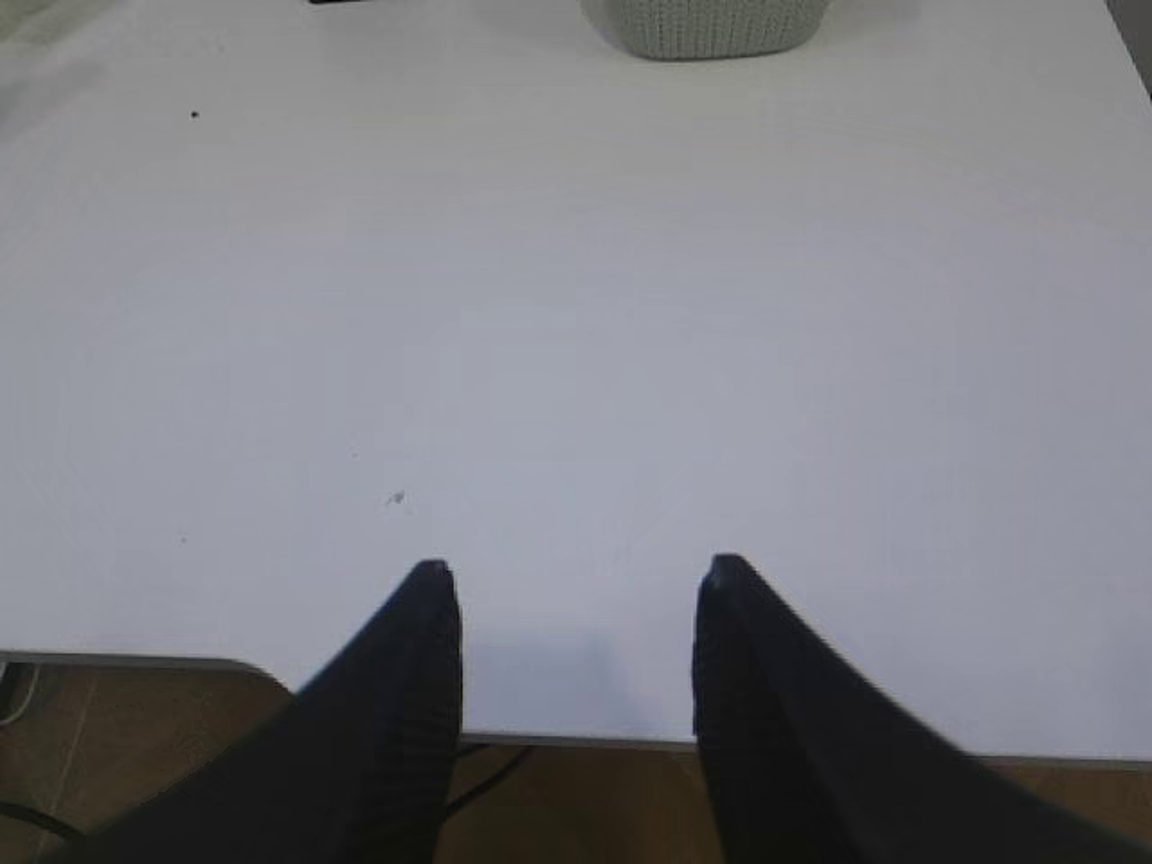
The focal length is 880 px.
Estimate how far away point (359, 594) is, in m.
0.370
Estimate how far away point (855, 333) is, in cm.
42.2
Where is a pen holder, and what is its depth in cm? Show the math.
Position in the image: (657, 27)
Edges: (618, 29), (816, 29)
Size in pixels = 816 - 618 = 198 px
True size: about 11.7 cm
Distance from the camera = focal length * true size / size in pixels = 880 * 11.7 / 198 = 52.0 cm
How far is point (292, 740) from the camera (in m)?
0.076
